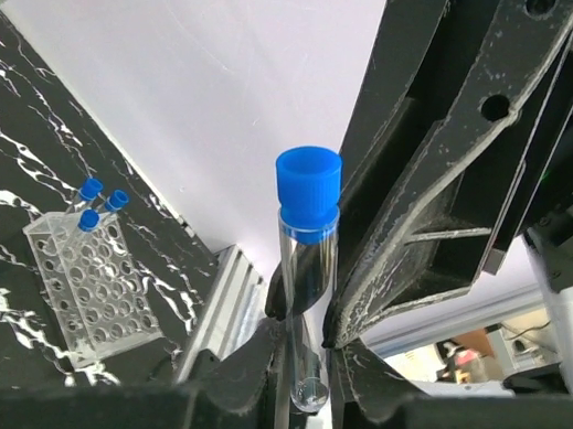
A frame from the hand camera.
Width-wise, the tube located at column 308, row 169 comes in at 1.2 cm.
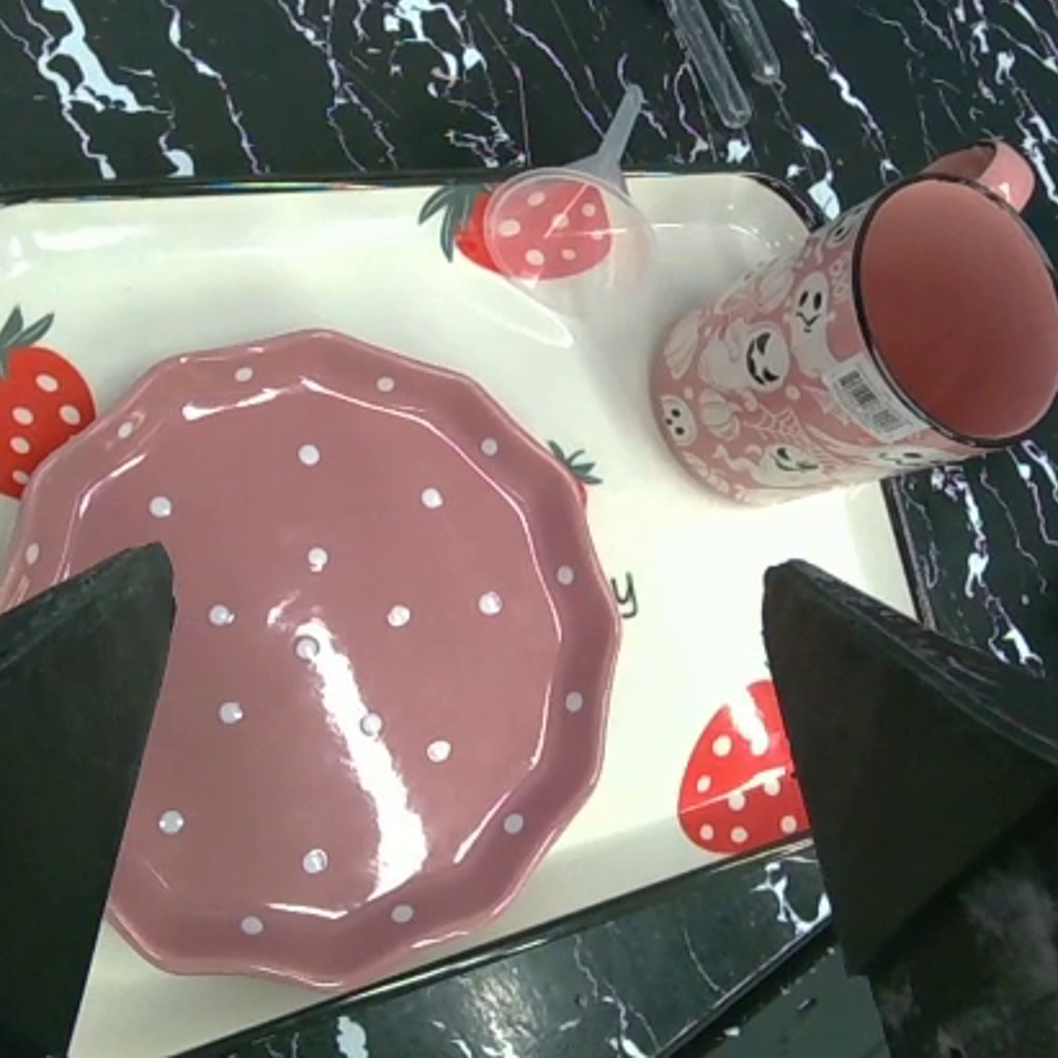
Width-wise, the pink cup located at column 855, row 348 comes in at 7.9 cm.
